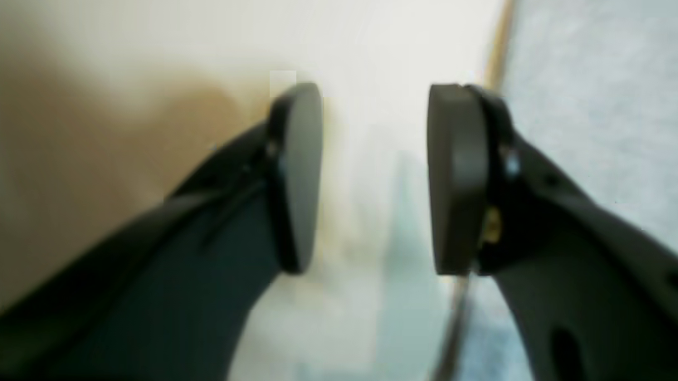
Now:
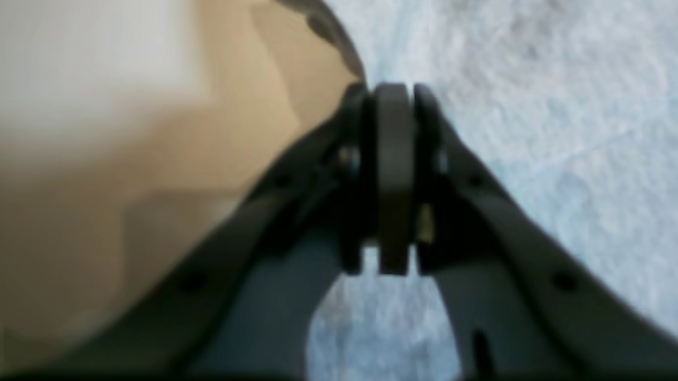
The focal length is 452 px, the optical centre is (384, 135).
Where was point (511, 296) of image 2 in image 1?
on the gripper
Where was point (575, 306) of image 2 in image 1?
on the gripper
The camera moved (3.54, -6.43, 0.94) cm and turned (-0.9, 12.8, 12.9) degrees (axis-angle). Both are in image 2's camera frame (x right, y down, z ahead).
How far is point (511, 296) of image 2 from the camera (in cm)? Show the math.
In image 1: it moves with the camera, so can't triangulate
Estimated depth ≈ 6.5 cm
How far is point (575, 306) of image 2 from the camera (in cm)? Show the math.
In image 1: it moves with the camera, so can't triangulate
Estimated depth ≈ 6.0 cm
